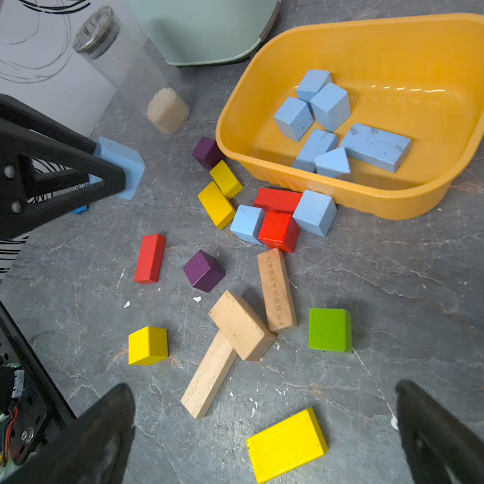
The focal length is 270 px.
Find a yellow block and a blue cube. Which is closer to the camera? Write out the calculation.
Yellow block: at (292, 442), depth ~ 21.2 cm
Blue cube: at (316, 209), depth ~ 25.7 cm
Compare the depths: 21.2 < 25.7
Answer: yellow block
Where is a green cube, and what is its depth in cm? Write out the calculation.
Location: (330, 325)
Edges: (309, 329), (351, 330)
Apparent span = sqrt((351 - 309)**2 + (330 - 329)**2) = 42 px
True span ~ 3.3 cm
Distance from the camera = focal length * true span / apparent span = 270 * 3.3 / 42 = 21.2 cm
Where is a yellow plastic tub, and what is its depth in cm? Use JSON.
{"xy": [421, 71], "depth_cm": 26.7}
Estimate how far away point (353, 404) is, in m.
0.216
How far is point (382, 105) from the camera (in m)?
0.293
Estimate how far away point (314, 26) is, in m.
0.292
